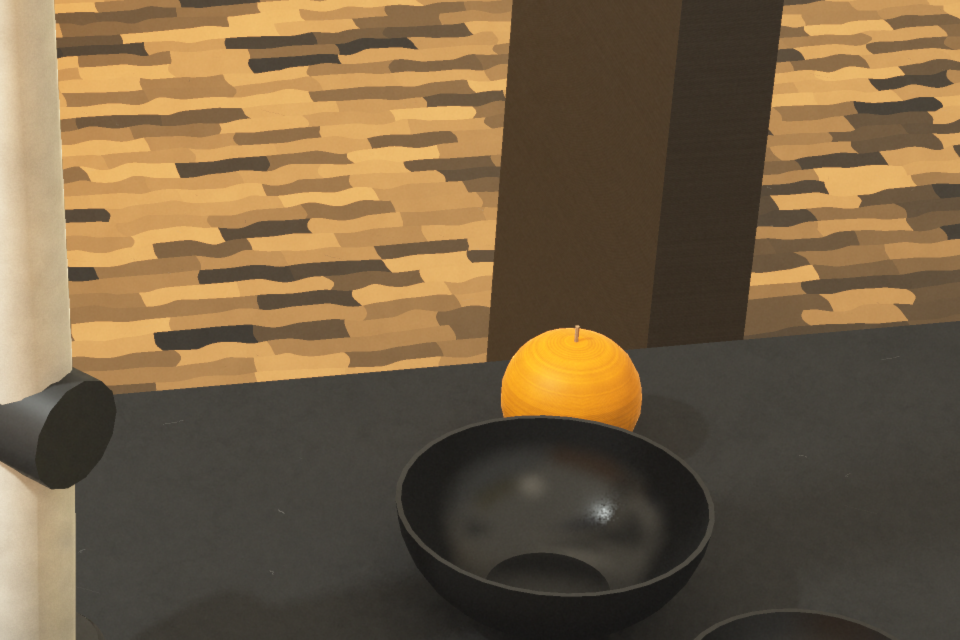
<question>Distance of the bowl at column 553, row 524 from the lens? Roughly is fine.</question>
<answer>Around 1.9m.</answer>
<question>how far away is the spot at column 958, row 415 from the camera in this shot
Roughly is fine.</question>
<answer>2.0m.</answer>
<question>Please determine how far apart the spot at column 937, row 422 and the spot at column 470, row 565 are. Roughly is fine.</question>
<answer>About 0.3m apart.</answer>
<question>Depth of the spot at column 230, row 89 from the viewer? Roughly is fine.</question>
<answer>Maybe 3.9m.</answer>
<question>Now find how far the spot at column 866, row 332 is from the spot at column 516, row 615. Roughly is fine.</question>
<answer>0.4m or so.</answer>
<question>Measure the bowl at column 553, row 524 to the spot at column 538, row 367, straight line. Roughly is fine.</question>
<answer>Looks like 0.1m.</answer>
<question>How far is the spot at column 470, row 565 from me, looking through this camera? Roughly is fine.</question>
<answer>1.9m, roughly.</answer>
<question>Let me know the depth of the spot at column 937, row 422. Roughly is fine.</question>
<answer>2.0m from the camera.</answer>
